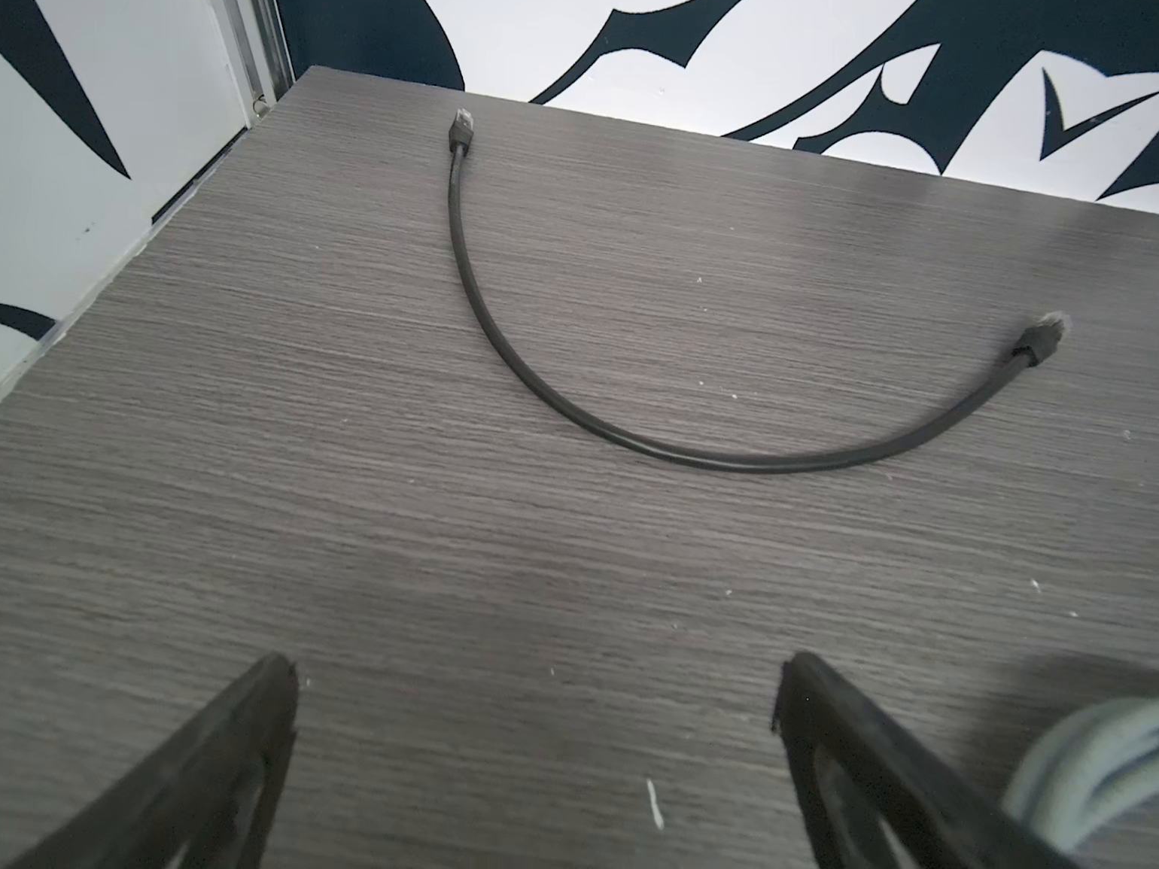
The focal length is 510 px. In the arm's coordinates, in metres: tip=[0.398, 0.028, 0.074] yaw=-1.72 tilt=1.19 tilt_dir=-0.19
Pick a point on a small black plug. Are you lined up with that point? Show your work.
Small black plug: at (1038, 340)
Going straight down, the gripper lands at: (507, 749)
Offset right in the picture ≈ 0.267 m
Offset up in the picture ≈ 0.161 m
Picture right, in the arm's axes = (cos(yaw), sin(yaw)) = (cos(-1.72), sin(-1.72)) = (-0.149, -0.989)
Picture up, in the arm's axes = (-sin(yaw), cos(yaw)) = (0.989, -0.149)
Move = offset right · picture right + offset up · picture up = 0.267 · (-0.149, -0.989) + 0.161 · (0.989, -0.149) = (0.119, -0.288) m
New position = tip + move = (0.398, 0.028) + (0.119, -0.288) = (0.517, -0.260) m
Distance to move = √(0.119² + (-0.288)²) = 0.312 m
Lined up (within 0.02 m)? 0.312 ≥ 0.02, so no
